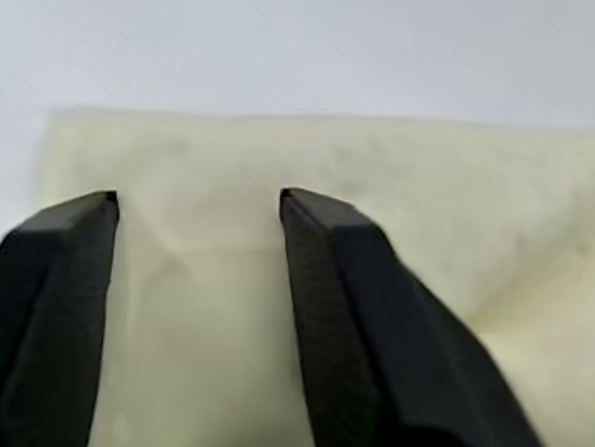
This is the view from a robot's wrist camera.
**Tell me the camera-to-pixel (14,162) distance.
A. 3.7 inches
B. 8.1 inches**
A

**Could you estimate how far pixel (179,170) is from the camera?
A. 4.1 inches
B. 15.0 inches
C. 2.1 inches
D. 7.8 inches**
A

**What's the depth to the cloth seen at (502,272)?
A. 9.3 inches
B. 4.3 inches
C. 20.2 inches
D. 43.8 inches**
B

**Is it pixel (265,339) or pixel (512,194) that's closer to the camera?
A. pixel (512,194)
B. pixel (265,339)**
B

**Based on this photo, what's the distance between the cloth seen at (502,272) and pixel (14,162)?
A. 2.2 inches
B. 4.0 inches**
B

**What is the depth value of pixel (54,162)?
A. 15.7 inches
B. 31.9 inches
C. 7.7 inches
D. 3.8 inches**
D

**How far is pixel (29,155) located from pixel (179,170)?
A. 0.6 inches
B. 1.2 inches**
B

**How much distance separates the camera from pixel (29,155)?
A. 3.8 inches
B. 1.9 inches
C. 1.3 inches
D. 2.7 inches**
A

